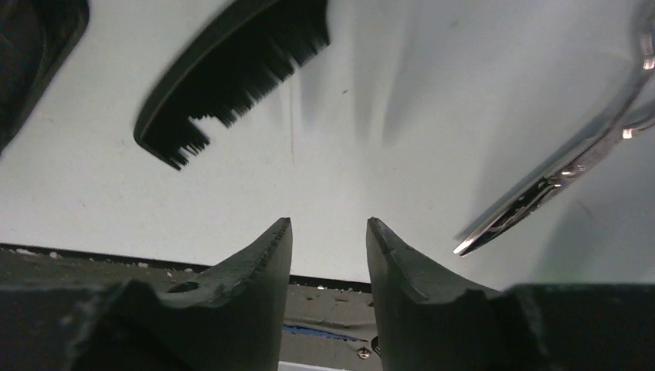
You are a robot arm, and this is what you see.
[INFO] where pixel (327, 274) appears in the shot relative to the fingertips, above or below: Below.
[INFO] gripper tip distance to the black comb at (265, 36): 84 mm.
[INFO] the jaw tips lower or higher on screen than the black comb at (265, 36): Lower.
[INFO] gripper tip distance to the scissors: 127 mm.
